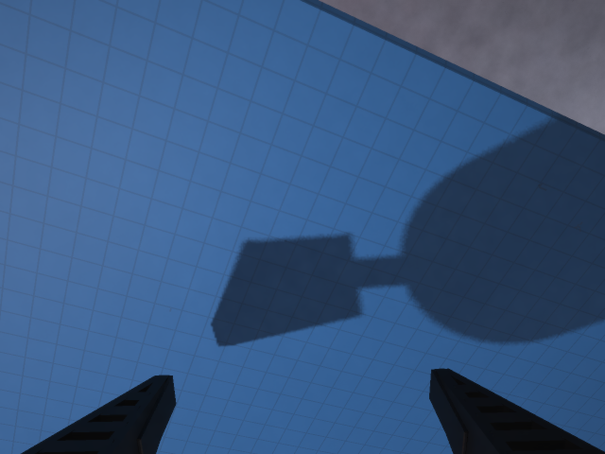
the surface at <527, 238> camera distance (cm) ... 13.2
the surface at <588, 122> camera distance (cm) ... 80.9
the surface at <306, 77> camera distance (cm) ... 10.5
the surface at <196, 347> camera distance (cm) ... 14.2
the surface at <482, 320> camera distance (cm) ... 14.7
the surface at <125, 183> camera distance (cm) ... 11.4
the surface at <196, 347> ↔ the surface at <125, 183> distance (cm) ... 6.4
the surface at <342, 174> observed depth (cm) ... 11.8
